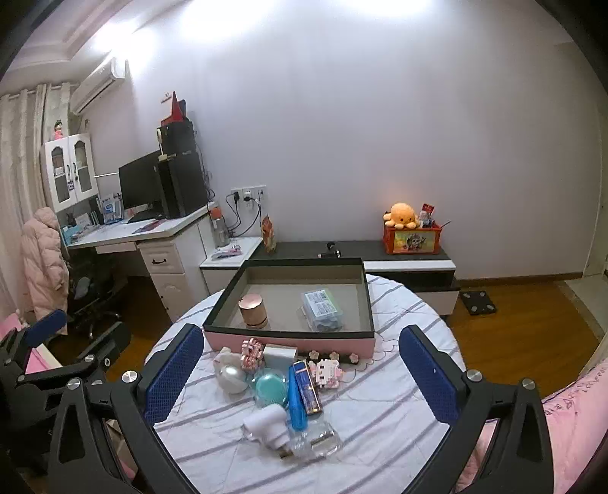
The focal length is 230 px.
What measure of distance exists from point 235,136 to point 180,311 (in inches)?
46.09

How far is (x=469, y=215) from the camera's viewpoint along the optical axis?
4.171 ft

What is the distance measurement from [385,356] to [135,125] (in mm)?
2177

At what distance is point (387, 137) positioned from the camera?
3.865 feet

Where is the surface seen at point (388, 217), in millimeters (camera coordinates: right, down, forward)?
(506, -243, 1258)

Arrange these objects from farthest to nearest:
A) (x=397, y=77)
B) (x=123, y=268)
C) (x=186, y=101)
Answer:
(x=123, y=268), (x=186, y=101), (x=397, y=77)

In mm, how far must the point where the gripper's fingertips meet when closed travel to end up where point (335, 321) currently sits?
282

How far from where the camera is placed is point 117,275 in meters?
1.97

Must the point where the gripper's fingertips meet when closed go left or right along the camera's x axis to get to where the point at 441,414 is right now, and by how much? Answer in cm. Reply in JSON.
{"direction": "right", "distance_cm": 5.1}

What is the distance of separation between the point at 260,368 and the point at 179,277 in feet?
3.53

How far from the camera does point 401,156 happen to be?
1212 mm

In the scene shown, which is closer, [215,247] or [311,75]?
[311,75]

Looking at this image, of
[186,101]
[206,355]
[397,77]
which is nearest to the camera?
[206,355]

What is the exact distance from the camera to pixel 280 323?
43.2 centimetres

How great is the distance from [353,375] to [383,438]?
11.3 cm

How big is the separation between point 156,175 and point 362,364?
140.9 centimetres

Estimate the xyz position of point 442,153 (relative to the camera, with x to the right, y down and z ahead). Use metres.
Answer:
(0.888, -0.664, 1.143)

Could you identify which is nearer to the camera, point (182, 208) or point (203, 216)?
point (182, 208)

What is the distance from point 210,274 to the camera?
4.384ft

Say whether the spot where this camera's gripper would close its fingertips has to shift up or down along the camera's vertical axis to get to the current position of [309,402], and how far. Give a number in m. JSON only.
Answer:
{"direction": "down", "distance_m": 0.150}

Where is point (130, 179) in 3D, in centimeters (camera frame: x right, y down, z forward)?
(-129.3, -62.1, 136.6)

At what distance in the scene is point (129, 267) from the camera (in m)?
2.05

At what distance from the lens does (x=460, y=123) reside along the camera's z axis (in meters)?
1.02

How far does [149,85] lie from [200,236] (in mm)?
1352

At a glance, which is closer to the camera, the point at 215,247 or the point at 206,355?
the point at 206,355

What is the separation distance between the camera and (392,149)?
3.948 feet

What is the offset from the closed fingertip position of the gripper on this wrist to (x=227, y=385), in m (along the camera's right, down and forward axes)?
(-0.102, 0.139, 0.156)
